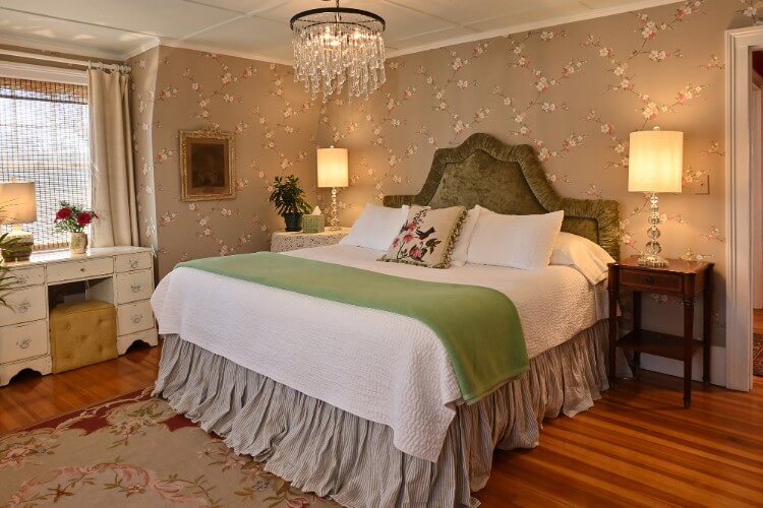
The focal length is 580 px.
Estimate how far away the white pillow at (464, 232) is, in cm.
376.0
